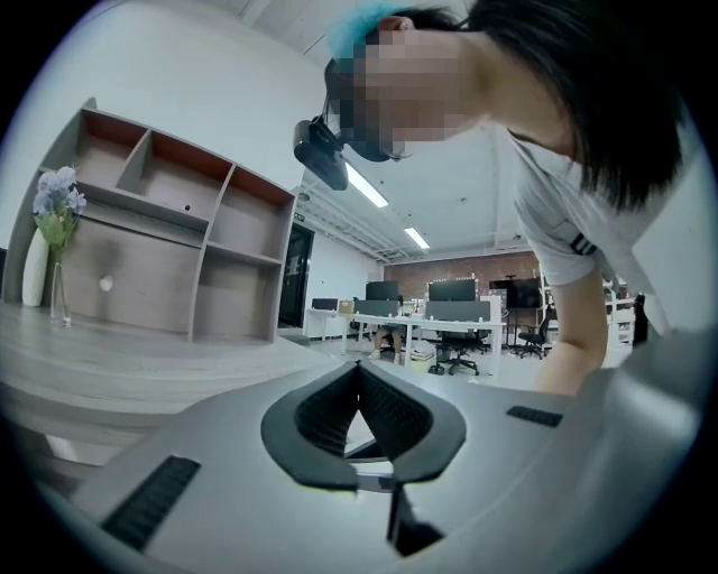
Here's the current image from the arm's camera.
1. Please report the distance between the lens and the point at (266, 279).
2.0 feet
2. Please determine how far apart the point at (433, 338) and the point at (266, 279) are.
12.9 feet
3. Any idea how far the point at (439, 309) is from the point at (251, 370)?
7.1 feet
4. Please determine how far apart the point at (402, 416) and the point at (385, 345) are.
10.9 feet
